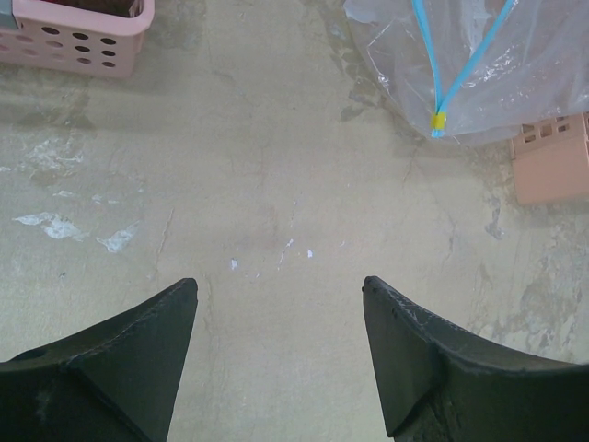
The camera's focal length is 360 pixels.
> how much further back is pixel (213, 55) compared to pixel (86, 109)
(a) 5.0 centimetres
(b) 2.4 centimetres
(a)
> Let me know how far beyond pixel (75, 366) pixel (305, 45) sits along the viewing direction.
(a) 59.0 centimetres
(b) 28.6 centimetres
(b)
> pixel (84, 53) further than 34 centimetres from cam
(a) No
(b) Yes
(a)
